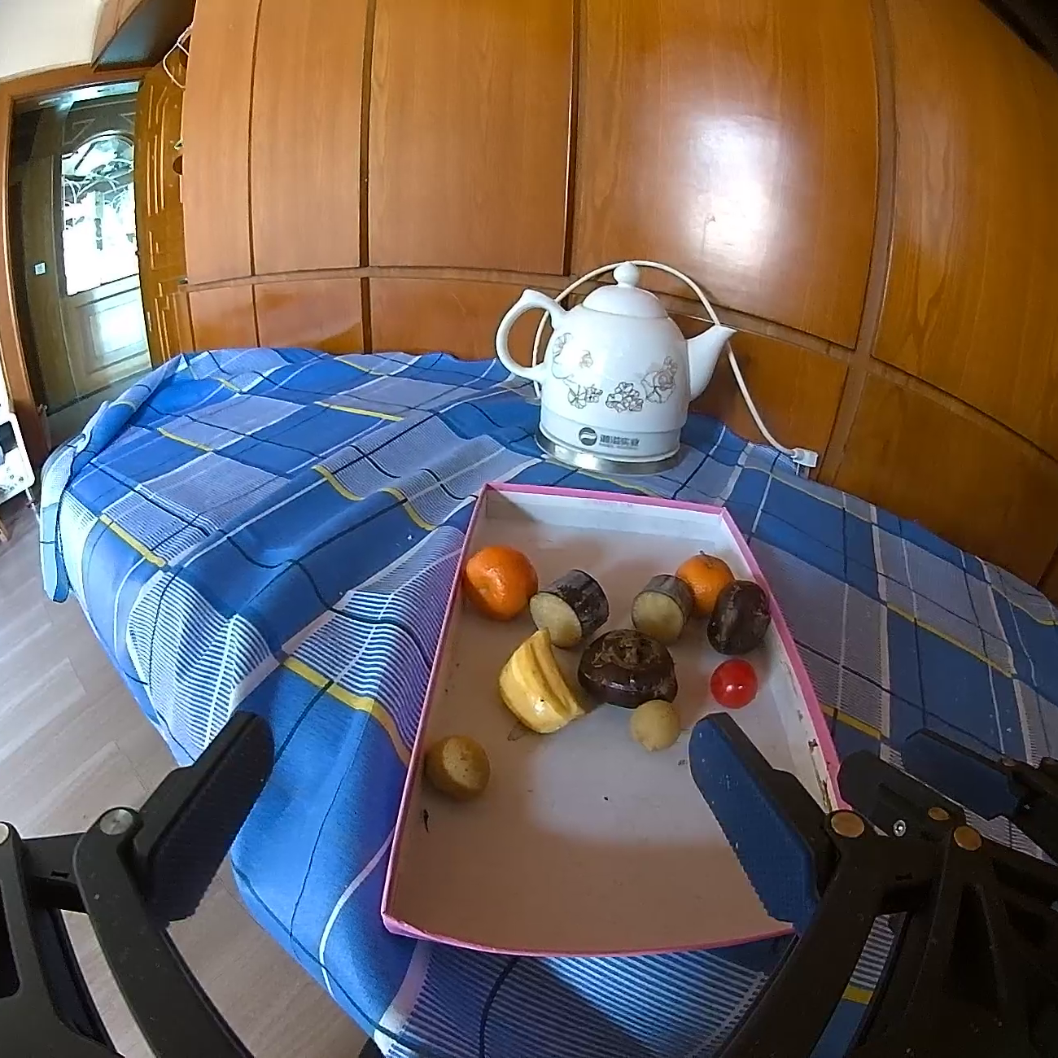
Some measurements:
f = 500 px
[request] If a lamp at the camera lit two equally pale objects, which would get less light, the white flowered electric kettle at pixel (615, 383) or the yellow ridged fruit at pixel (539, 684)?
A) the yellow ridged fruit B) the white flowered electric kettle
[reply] B
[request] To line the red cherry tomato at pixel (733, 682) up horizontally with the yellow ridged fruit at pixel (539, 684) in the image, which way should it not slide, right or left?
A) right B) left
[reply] A
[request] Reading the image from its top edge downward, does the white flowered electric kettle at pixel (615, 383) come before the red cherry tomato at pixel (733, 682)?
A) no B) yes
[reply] B
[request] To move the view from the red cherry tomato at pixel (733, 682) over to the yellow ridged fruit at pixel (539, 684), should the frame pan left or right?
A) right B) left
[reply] B
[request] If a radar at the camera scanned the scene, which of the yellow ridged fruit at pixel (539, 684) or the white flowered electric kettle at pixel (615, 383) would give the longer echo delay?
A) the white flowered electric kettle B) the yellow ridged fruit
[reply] A
